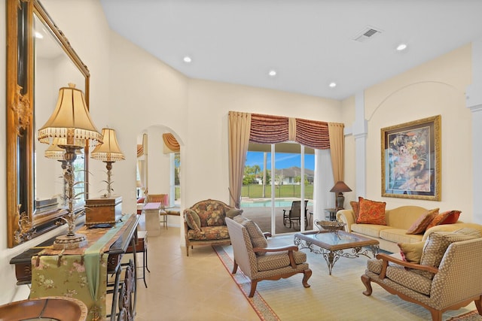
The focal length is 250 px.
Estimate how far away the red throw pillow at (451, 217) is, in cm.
390.0
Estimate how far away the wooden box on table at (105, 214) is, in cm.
220.5
